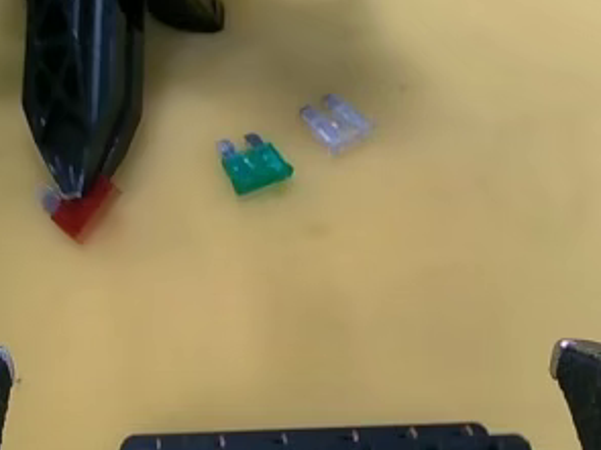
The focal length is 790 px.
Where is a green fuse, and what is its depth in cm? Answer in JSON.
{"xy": [257, 167], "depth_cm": 23.0}
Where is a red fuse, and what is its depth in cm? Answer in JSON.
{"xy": [80, 214], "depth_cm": 21.4}
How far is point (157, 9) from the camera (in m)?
0.25
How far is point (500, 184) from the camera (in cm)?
26.0
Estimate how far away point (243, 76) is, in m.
0.25
